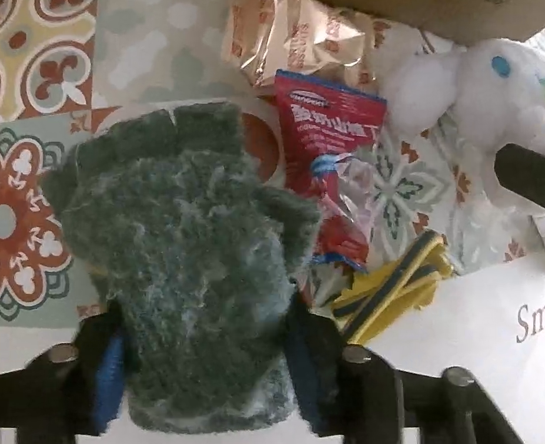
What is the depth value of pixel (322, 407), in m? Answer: Around 0.07 metres
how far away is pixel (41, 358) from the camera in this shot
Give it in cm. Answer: Around 7 centimetres
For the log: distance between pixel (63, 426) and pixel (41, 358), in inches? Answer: Around 1 inch
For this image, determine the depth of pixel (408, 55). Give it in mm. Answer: Around 184 millimetres
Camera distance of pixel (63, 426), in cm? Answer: Around 5 centimetres
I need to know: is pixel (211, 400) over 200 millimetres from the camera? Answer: No
